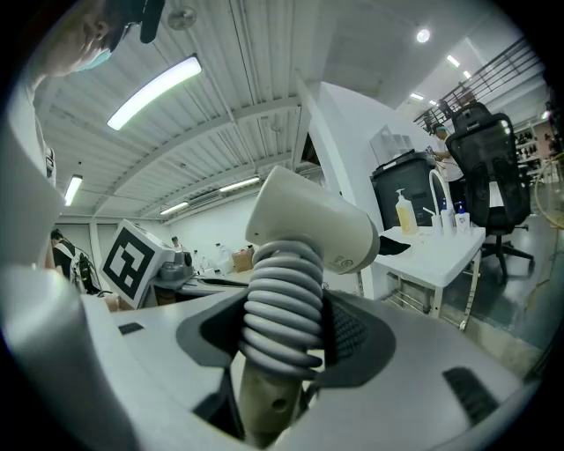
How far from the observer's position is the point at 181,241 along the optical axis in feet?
14.19

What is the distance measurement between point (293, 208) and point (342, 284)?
1.71 metres

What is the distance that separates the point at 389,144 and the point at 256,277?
2.89 meters

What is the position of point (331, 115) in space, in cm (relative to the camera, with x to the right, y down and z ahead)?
(50.0, -116.8, 113.4)

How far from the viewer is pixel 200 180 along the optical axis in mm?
3246

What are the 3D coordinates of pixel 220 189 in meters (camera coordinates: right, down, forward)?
(-1.842, -1.029, 3.545)

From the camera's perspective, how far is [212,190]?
3920 mm

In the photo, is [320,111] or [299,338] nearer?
[299,338]

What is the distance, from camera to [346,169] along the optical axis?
1137 millimetres

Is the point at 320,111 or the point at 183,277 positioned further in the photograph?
the point at 320,111

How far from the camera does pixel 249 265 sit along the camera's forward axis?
13.362 feet

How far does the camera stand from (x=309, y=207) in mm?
108

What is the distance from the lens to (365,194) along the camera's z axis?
113.6 centimetres

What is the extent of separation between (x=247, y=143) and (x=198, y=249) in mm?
4000

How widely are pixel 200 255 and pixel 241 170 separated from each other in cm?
339.5

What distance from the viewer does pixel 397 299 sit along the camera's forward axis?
87.2 cm

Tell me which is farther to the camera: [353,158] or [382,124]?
[382,124]
